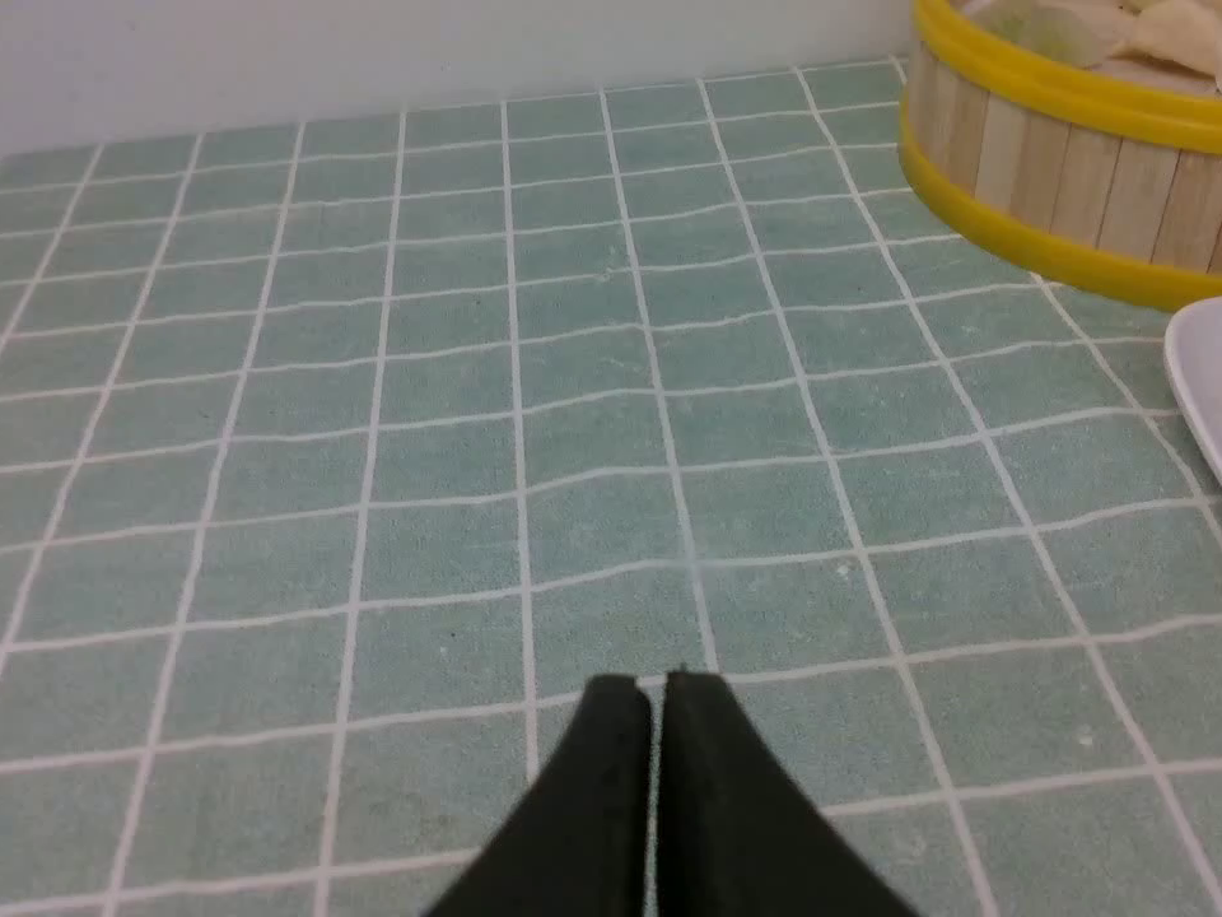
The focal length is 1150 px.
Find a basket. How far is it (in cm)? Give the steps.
Pixel: (1095, 180)
Edges: (1137, 303), (1185, 93)
Apparent size = sqrt((1185 - 1137)^2 + (303 - 93)^2) = 215 px
Actual size ≈ 7.1 cm
Distance = focal length * actual size / apparent size = 1150 * 7.1 / 215 = 38.0 cm
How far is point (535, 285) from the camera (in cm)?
43.5
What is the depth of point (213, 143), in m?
0.55
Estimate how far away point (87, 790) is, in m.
0.28
